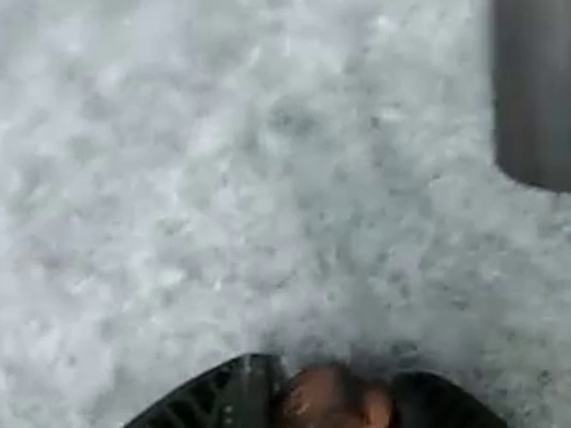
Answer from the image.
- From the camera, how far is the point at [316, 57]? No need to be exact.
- Around 4 inches.
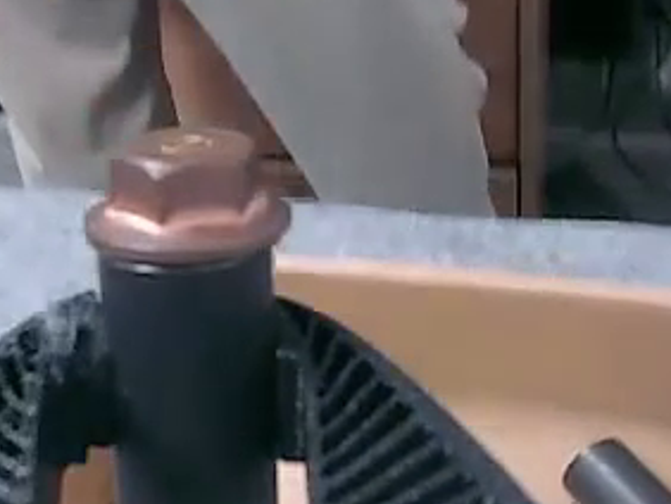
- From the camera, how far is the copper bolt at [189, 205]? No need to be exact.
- Around 5 inches.
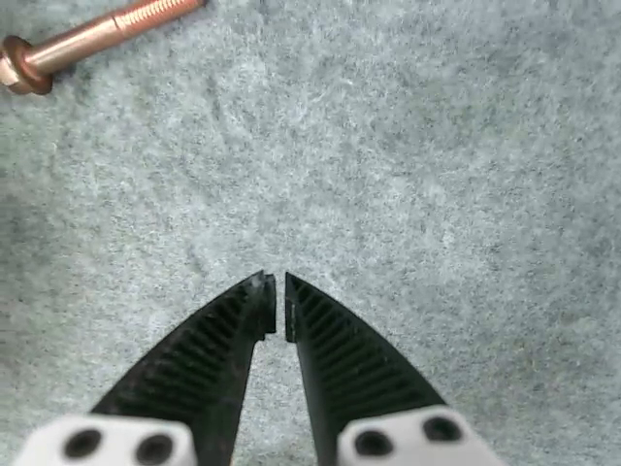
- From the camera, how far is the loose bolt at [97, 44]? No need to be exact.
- Around 6 inches.
